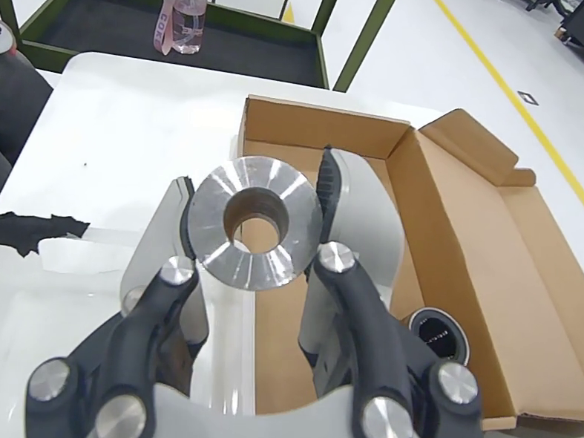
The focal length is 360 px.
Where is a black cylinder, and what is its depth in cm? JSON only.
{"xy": [436, 336], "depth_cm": 28.4}
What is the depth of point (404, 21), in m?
2.428
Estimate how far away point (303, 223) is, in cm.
11.2
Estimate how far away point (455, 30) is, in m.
2.567
